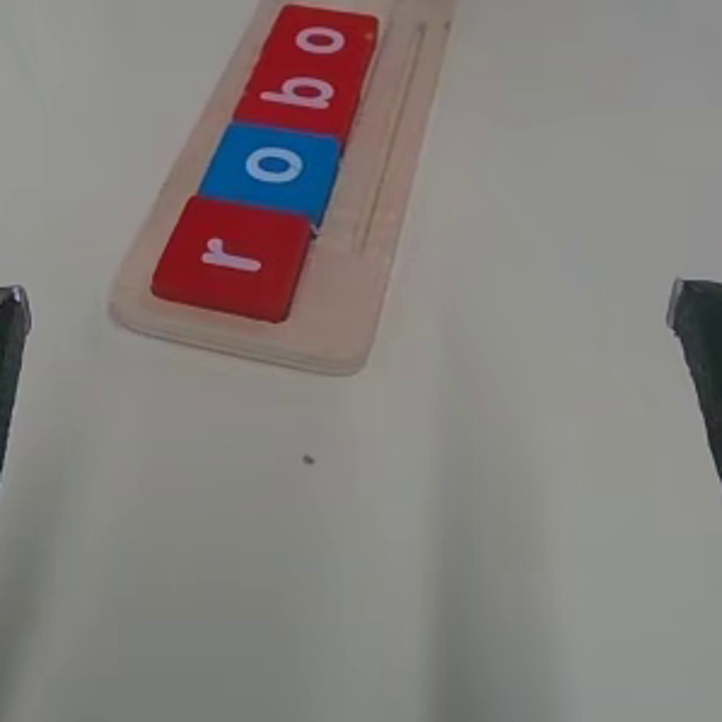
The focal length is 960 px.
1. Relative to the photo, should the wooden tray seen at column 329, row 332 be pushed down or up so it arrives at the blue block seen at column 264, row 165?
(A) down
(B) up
(B)
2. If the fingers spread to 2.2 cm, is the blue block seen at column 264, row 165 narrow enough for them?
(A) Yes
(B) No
(B)
